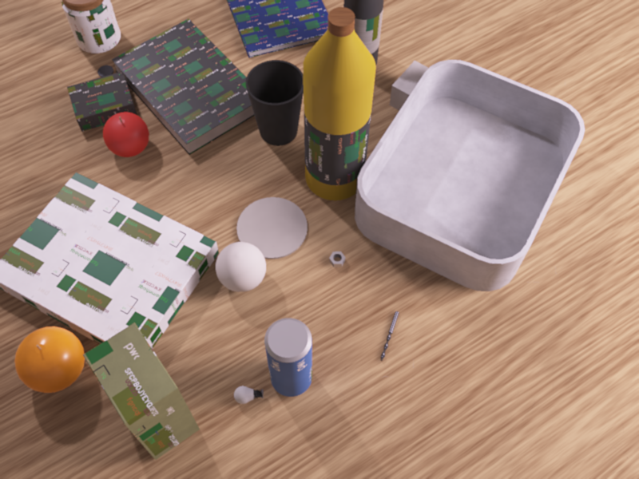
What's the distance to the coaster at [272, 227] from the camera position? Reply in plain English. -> Roughly 101.9 centimeters.
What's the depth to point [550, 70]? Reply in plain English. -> Looks like 117.3 centimeters.
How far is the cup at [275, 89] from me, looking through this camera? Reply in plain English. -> The depth is 107.6 centimeters.
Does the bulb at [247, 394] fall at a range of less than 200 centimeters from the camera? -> yep
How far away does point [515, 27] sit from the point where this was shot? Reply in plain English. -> 122.1 centimeters, roughly.
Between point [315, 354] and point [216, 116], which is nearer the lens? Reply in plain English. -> I'd say point [315, 354].
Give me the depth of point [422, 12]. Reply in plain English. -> Approximately 123.7 centimeters.
